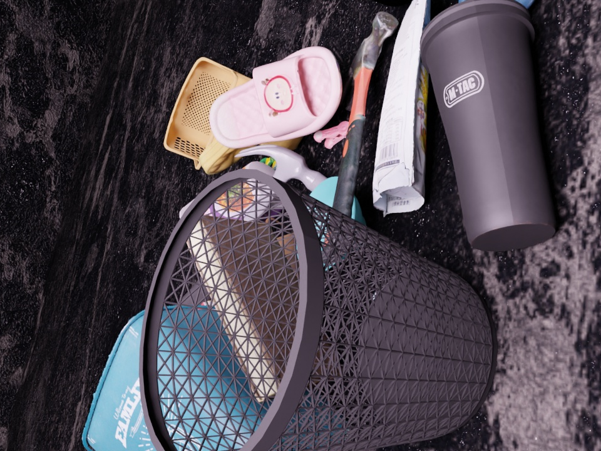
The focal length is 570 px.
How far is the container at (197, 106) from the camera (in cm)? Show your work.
Edges: (224, 66), (176, 153)
Real size across the line of sight ≈ 18.6 cm
Size in the image = √((224 - 176)² + (153 - 66)²) = 99 px
Distance from the camera = focal length · real size / size in the image = 570 · 18.6 / 99 = 107.1 cm
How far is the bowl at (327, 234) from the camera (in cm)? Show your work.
Edges: (327, 177), (345, 259)
Real size across the line of sight ≈ 10.4 cm
Size in the image = √((345 - 327)² + (259 - 177)²) = 84 px
Distance from the camera = focal length · real size / size in the image = 570 · 10.4 / 84 = 70.6 cm
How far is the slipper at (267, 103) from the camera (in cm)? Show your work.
Edges: (211, 130), (341, 77)
Real size across the line of sight ≈ 18.8 cm
Size in the image = √((341 - 211)² + (130 - 77)²) = 140 px
Distance from the camera = focal length · real size / size in the image = 570 · 18.8 / 140 = 76.5 cm
